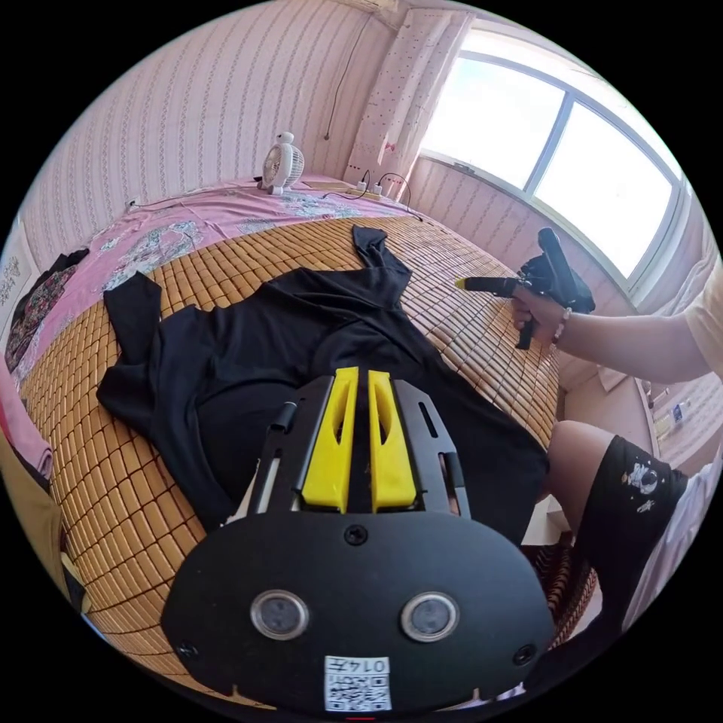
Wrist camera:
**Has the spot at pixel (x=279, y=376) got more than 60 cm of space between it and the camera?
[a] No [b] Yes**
[a]

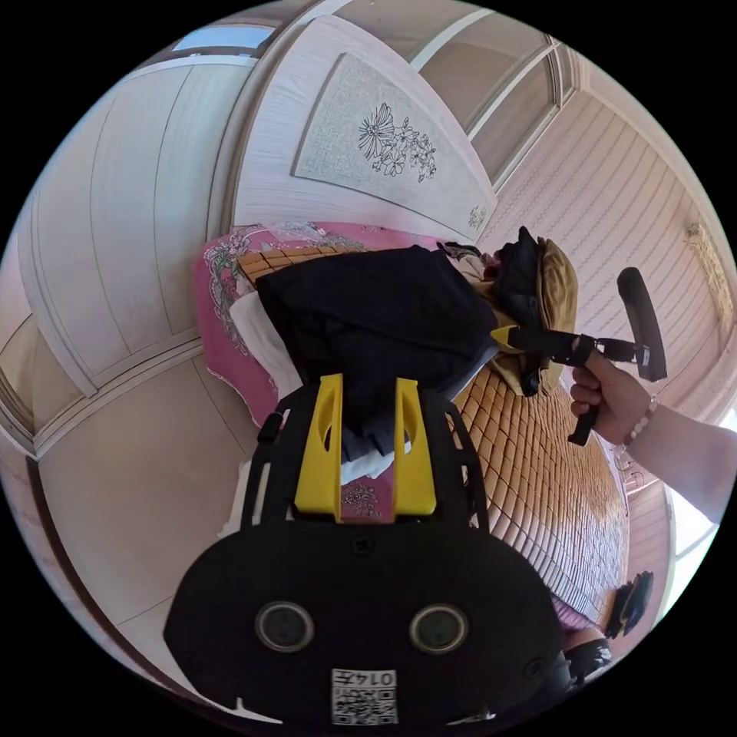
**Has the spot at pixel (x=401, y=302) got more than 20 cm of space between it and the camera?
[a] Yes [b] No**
[a]

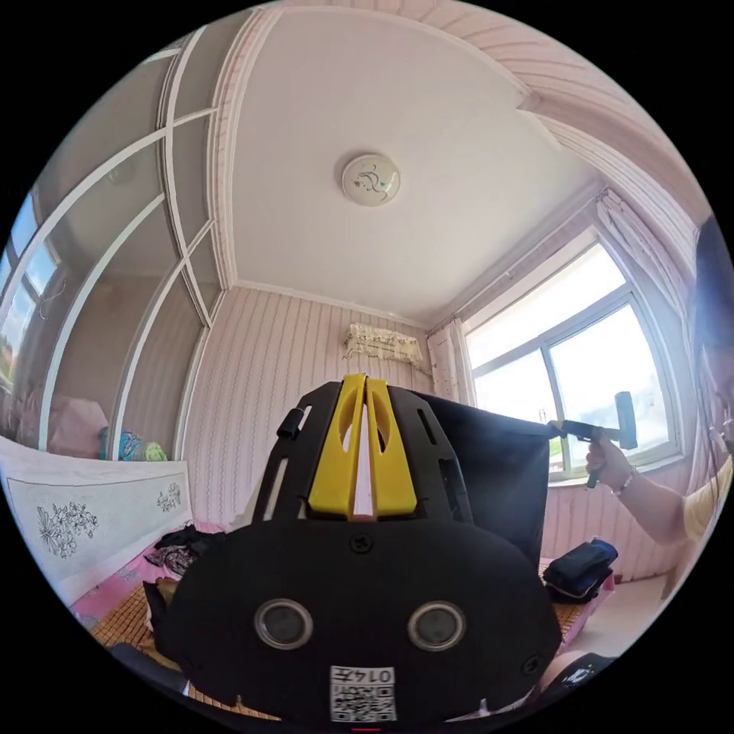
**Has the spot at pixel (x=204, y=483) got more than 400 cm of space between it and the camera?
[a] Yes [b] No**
[b]

